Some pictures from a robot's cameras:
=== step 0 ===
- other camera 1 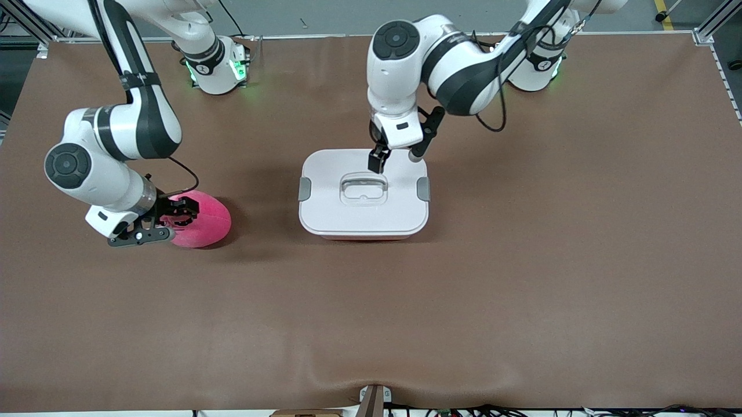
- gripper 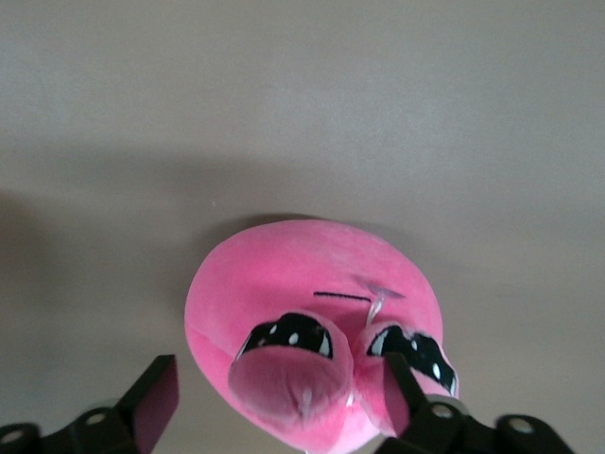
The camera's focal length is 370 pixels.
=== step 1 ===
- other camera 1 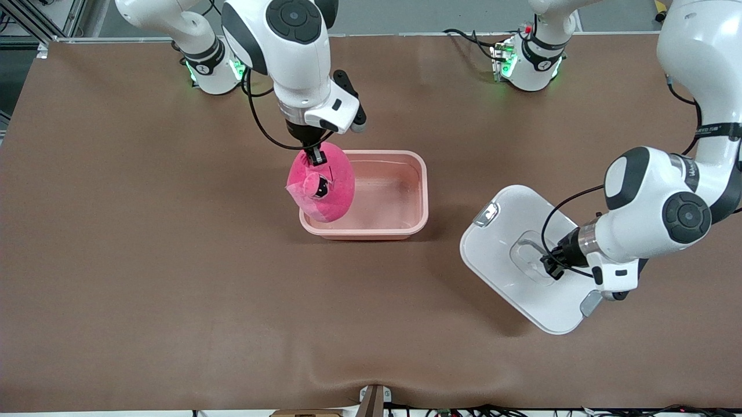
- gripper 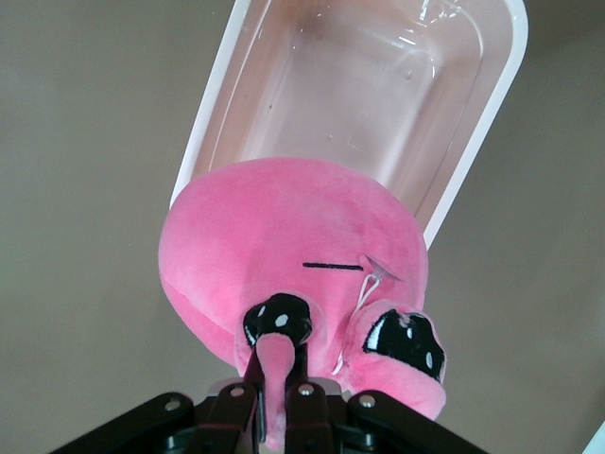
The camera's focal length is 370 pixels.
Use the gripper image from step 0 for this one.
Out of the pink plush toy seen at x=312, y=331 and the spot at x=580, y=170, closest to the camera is the pink plush toy seen at x=312, y=331.
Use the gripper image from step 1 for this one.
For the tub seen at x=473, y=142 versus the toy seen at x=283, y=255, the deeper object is the tub.
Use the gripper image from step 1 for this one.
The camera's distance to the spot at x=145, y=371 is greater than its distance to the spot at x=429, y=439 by 43.9cm.
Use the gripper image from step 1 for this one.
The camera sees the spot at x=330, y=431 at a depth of 9.1cm.
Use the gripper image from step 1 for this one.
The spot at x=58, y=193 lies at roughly 46.9cm from the camera.
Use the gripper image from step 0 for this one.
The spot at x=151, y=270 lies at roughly 32.2cm from the camera.
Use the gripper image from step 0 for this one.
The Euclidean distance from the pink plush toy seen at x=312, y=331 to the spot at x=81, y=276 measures 24.9cm.
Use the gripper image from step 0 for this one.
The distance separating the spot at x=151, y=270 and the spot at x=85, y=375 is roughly 12.7cm.
